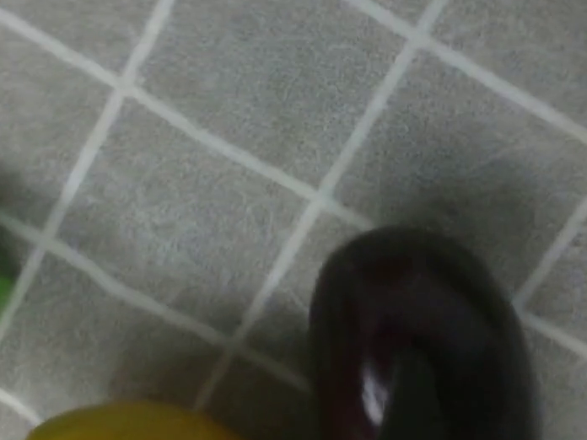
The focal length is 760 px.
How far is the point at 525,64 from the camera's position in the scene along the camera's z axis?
0.154 m

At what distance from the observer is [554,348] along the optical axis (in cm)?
16.5

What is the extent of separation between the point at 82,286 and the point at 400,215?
0.242ft

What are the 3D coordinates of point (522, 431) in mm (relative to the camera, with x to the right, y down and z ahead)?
(39, 36, 130)

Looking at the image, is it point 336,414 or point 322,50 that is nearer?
point 336,414

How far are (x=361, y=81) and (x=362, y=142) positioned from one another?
0.042 feet

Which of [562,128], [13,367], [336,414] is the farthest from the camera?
[13,367]

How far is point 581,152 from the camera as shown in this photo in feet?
0.512

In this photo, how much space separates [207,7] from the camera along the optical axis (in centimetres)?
16.0

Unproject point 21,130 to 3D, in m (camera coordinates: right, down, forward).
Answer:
(-0.060, -0.020, 0.170)

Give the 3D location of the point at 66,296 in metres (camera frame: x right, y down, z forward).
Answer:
(-0.052, 0.017, 0.177)

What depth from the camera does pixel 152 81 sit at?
0.164 metres

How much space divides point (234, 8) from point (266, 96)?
0.019 metres

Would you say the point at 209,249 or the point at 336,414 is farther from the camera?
the point at 209,249

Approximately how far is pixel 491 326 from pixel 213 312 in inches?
2.66

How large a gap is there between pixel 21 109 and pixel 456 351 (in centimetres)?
10.7

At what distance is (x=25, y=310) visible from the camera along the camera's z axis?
0.179 meters

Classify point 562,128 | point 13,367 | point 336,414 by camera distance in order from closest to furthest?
point 336,414
point 562,128
point 13,367

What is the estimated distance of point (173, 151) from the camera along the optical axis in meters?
0.167

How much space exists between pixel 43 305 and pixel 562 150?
0.392ft

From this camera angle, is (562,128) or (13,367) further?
(13,367)

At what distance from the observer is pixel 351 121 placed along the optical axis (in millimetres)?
160

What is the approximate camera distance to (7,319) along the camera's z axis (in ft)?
0.589
